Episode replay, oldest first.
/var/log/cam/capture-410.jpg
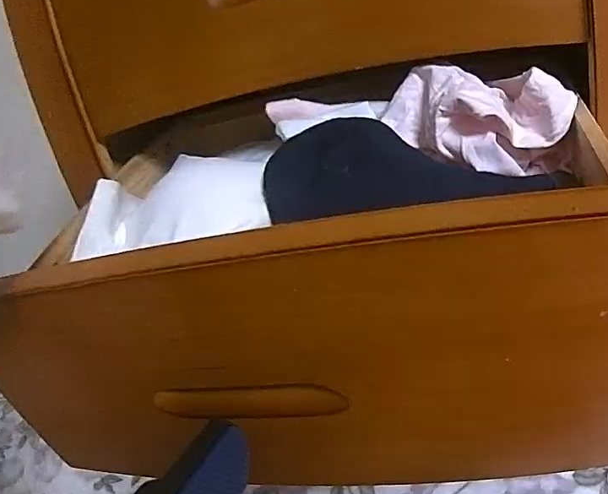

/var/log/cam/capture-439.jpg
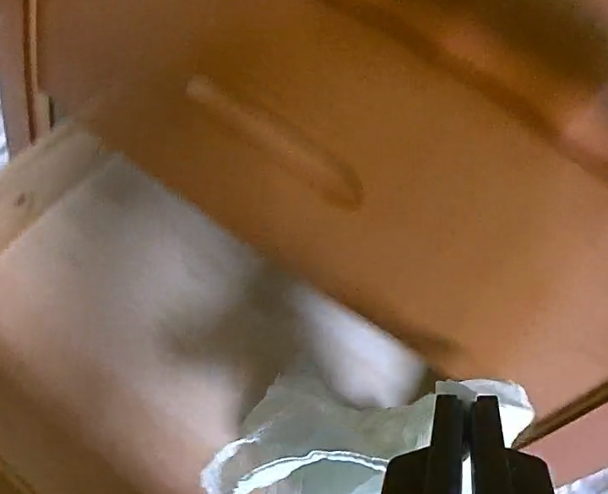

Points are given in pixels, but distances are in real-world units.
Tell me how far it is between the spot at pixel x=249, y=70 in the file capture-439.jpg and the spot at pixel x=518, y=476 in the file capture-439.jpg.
198 mm
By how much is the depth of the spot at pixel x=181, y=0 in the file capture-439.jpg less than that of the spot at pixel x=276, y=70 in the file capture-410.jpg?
125 mm
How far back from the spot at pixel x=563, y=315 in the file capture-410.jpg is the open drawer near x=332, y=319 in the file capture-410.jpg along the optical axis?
25 mm
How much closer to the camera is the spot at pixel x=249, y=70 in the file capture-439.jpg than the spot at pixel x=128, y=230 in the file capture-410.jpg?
154 mm
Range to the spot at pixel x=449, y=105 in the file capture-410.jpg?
292 mm
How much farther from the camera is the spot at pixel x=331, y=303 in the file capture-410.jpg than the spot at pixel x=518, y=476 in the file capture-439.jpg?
96 mm
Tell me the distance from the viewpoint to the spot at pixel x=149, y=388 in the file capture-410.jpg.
238 mm
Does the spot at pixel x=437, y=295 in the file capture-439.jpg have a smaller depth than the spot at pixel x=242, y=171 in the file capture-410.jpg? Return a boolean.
True
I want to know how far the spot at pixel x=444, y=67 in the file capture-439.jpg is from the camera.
176 mm
